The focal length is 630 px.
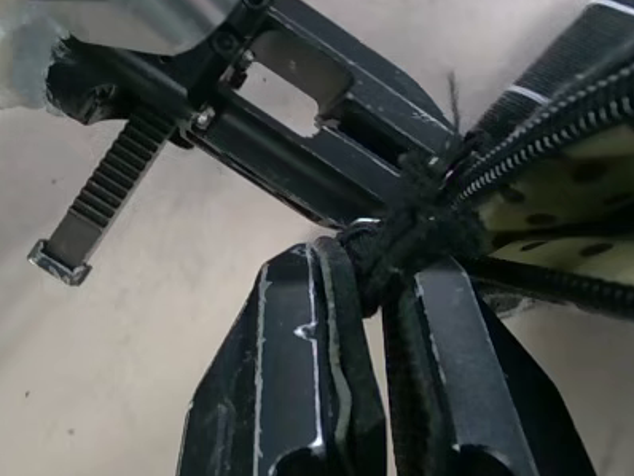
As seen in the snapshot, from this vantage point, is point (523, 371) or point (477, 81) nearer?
point (523, 371)

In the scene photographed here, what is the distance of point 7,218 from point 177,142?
0.436 ft

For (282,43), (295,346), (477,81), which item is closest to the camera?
(295,346)

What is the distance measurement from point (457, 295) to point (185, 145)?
3.22 inches

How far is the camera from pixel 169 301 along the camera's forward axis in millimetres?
188

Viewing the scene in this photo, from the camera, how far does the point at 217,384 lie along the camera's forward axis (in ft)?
0.218

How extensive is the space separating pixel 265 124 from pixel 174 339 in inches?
3.32

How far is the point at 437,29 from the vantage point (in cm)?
19.4

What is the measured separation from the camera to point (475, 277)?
0.090 m

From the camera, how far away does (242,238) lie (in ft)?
0.606

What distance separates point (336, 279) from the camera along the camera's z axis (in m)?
0.079

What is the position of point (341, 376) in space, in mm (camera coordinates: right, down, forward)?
(2, 14, 65)

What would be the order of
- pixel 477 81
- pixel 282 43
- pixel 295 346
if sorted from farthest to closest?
pixel 477 81, pixel 282 43, pixel 295 346

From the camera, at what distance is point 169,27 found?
0.073 m

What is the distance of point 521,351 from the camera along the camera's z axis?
0.232 ft

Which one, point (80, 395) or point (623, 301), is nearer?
point (623, 301)

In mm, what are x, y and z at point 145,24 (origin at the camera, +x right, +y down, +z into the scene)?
(-21, -26, 73)

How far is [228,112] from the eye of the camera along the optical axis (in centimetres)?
12.3

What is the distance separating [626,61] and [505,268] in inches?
1.28

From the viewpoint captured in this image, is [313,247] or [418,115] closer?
[313,247]

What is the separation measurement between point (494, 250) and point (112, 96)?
76mm

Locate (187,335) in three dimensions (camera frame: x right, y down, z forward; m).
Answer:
(-0.038, 0.028, 0.181)

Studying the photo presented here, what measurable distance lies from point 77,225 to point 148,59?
0.038 meters
